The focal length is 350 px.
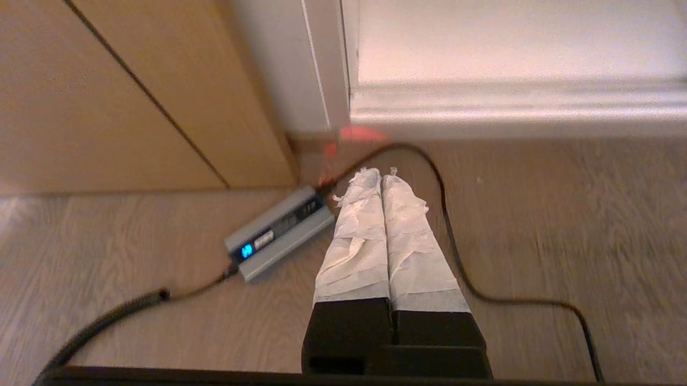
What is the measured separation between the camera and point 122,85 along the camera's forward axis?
49.7cm

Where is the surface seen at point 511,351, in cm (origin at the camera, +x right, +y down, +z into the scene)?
(30.6, 28.2, 63.3)

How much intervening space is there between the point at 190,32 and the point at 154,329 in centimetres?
58.2

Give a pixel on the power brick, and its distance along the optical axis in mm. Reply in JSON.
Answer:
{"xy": [278, 231], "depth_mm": 711}

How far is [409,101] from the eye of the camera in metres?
0.805

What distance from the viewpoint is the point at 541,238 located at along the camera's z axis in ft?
2.361

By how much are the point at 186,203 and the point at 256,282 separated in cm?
26.2

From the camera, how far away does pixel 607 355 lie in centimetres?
62.2

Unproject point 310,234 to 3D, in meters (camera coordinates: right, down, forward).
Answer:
(-0.068, 0.074, 0.709)

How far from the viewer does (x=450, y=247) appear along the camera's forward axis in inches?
28.24

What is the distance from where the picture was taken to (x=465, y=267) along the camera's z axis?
704mm

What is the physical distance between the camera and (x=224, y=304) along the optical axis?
71.3 centimetres

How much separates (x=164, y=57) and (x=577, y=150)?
2.782ft

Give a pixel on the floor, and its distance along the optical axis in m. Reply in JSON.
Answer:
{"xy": [537, 215], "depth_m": 0.741}

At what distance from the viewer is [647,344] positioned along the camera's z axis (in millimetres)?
625

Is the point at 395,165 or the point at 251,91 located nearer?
the point at 251,91

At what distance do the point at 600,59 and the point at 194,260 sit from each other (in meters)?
1.032
